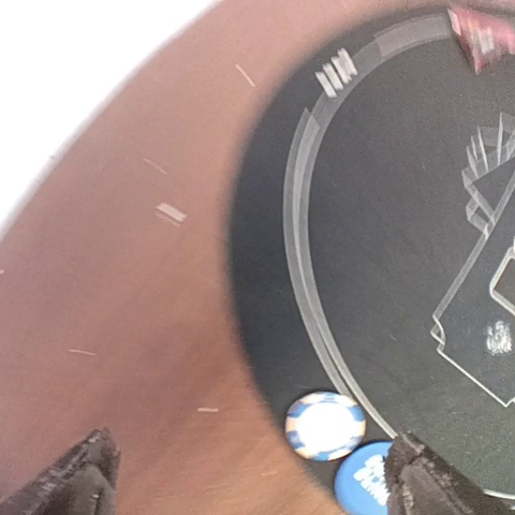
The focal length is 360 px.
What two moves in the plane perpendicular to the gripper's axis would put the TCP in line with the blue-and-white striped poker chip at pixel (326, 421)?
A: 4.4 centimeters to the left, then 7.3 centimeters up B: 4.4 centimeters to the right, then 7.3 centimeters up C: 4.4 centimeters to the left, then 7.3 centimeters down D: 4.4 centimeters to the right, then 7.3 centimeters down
D: 4.4 centimeters to the right, then 7.3 centimeters down

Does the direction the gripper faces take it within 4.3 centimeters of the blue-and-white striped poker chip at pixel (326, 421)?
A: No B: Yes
A: No

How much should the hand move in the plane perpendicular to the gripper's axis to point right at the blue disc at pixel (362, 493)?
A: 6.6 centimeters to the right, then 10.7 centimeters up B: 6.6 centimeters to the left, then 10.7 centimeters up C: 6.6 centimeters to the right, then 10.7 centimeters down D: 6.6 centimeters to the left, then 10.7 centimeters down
C: 6.6 centimeters to the right, then 10.7 centimeters down

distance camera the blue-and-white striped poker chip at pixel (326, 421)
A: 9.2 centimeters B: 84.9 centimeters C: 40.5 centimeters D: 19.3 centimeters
D: 19.3 centimeters

